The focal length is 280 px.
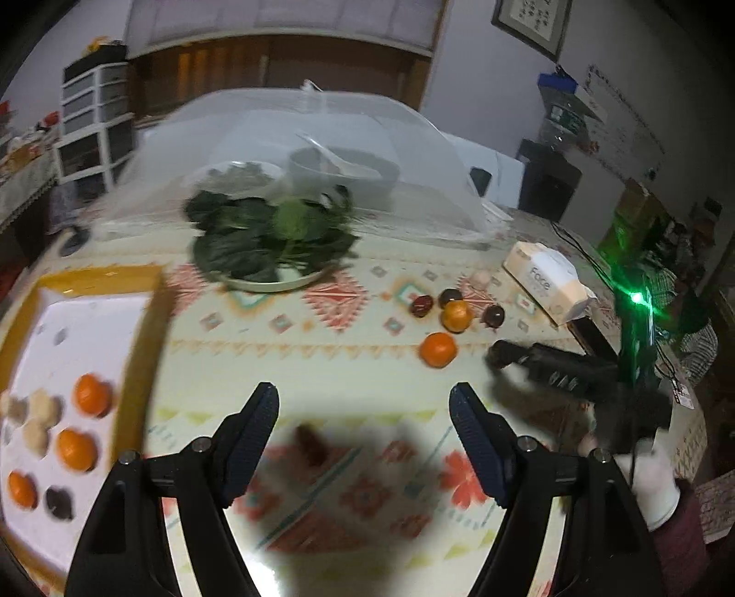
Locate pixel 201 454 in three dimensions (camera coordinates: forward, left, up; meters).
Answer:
(0.066, 0.049, -0.043)

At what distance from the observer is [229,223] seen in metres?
0.28

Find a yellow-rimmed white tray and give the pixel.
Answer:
(88, 321)

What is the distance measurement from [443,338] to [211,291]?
24.5 centimetres

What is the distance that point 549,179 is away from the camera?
1186mm

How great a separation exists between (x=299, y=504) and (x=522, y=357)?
209 mm

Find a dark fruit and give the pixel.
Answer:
[59, 501]

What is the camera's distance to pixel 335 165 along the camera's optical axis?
0.45 meters

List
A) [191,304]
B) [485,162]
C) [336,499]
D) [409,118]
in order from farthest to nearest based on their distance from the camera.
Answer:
[485,162] > [409,118] > [191,304] > [336,499]

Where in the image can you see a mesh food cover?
[293,137]

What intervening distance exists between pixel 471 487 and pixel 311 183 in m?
0.40

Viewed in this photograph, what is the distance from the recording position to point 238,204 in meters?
0.27

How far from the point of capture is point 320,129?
41.2 cm

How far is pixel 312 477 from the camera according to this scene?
173mm

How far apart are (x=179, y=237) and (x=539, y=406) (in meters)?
0.50

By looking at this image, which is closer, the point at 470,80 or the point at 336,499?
the point at 336,499

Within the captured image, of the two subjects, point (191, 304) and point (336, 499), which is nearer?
point (336, 499)

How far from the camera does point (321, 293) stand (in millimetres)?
305

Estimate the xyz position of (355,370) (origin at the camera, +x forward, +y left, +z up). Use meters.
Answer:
(0.245, 0.008, -0.051)

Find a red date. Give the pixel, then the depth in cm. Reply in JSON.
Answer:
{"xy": [313, 442], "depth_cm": 19.2}

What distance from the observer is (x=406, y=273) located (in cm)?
35.9
